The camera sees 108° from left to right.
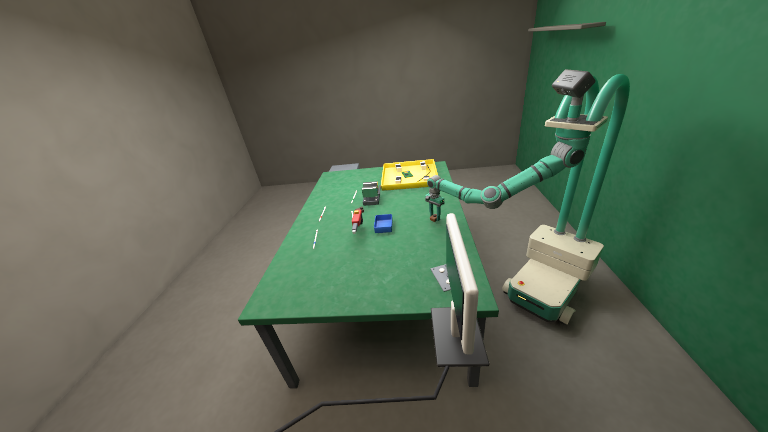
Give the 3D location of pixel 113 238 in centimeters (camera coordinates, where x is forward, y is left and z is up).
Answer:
(238.6, 228.8, -19.0)

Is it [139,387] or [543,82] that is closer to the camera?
[139,387]

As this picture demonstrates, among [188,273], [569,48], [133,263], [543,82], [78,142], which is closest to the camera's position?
[78,142]

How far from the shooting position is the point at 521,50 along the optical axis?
3566 millimetres

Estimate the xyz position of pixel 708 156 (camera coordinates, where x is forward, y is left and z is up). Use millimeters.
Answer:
(1538, -1769, 324)

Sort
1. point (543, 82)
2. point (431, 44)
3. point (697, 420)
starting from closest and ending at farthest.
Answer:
point (697, 420) < point (543, 82) < point (431, 44)

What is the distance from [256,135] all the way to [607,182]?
173.37 inches

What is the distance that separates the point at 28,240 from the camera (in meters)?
1.86

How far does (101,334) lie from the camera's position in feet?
7.36

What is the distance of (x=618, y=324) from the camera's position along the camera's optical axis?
6.422 ft

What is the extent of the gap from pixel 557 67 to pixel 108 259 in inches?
180.54

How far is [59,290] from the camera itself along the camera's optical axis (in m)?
2.00

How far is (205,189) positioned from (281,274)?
2511 mm

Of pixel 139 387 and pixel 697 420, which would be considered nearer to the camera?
pixel 697 420

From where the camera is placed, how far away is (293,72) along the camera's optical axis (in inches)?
150.90

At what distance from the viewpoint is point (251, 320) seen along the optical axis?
4.654 ft

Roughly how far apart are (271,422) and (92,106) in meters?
2.79

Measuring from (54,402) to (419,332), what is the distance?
255.8 centimetres

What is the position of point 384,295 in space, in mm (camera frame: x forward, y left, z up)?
(1445, -3, -407)

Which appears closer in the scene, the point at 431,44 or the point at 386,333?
the point at 386,333

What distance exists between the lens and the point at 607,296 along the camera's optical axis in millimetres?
2159

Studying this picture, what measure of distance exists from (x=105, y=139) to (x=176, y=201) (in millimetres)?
836

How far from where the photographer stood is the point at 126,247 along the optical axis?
248.7 cm
